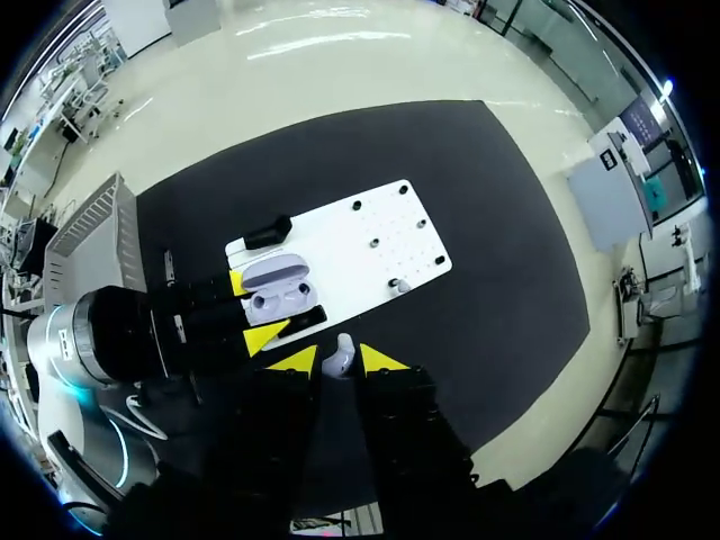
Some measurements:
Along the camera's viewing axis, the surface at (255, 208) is 33.0 cm out.
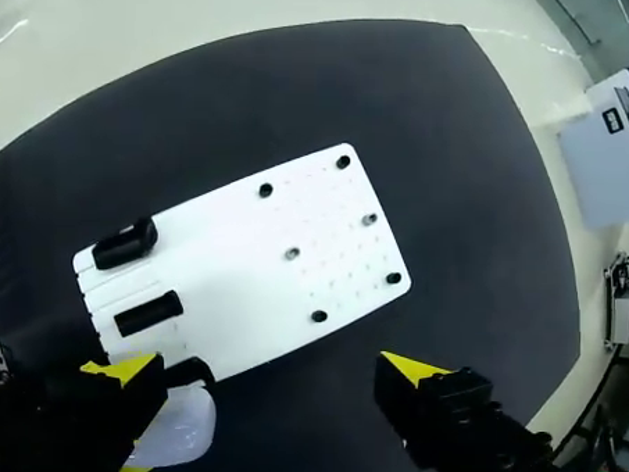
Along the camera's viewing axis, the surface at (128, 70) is 25.1 cm out.
